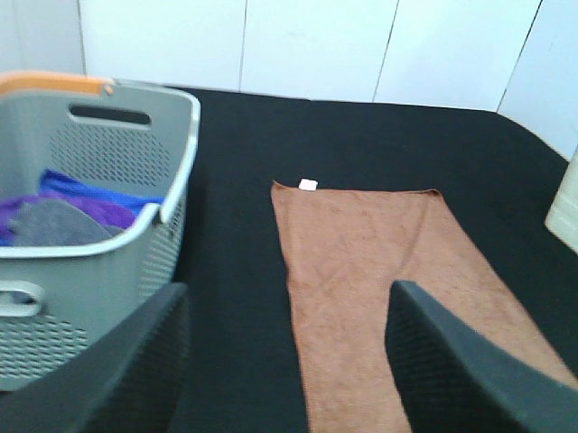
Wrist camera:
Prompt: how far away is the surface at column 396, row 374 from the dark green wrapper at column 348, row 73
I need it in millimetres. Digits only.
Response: Can't see any dark green wrapper

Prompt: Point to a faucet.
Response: Not in this picture

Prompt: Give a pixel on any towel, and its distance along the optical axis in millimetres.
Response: column 378, row 271, 634 millimetres

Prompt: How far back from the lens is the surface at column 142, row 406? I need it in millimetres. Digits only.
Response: 85

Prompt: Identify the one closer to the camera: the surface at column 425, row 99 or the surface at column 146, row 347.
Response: surface at column 146, row 347

